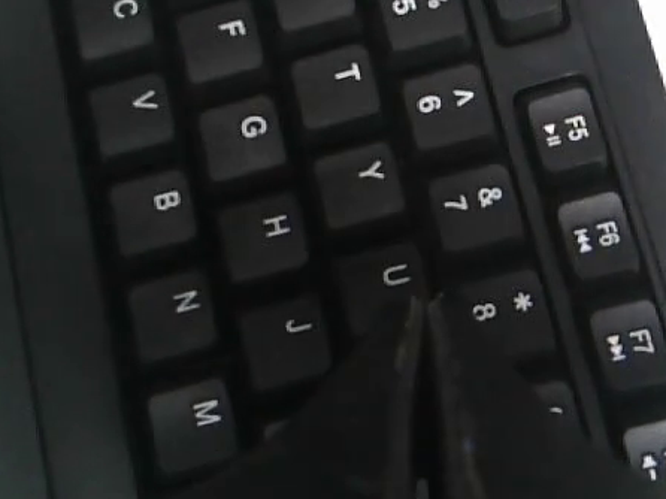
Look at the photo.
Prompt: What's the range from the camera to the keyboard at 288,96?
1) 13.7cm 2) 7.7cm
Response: 1

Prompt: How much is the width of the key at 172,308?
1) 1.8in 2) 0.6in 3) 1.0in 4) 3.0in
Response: 2

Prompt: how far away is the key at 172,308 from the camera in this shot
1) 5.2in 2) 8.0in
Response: 1

